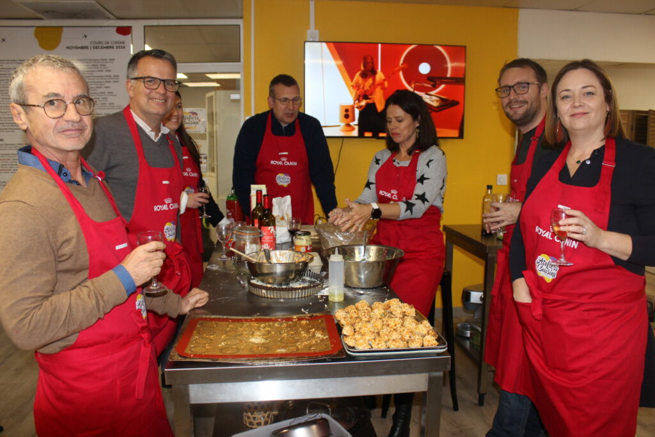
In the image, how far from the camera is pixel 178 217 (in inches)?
97.7

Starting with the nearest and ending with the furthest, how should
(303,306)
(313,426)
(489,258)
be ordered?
(313,426), (303,306), (489,258)

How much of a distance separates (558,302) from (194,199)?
1.96 meters

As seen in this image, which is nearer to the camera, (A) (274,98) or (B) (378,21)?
(A) (274,98)

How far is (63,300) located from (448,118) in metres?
3.94

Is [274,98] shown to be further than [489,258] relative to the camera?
Yes

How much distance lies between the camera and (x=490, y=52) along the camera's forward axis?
4.52 metres

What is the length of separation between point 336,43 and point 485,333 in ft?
9.30

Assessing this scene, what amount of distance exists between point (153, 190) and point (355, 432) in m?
1.43

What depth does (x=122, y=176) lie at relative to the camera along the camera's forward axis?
2191 millimetres

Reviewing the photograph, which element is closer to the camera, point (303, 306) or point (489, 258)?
point (303, 306)

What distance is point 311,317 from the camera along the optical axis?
5.16ft

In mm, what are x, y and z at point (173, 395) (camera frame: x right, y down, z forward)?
(-412, 471, 1241)

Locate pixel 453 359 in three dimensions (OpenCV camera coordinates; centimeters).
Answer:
(84, 94, 310)

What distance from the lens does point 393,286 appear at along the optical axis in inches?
102

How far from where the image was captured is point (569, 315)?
1677 millimetres

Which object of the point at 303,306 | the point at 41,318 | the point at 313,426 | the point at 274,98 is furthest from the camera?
the point at 274,98

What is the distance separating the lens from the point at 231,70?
470cm

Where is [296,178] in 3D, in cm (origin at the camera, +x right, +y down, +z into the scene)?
(-25, -31, 369)

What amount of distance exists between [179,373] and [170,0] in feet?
12.4

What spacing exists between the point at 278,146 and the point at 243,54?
48.4 inches

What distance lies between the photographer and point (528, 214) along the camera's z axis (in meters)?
1.89

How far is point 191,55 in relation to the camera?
4750 mm
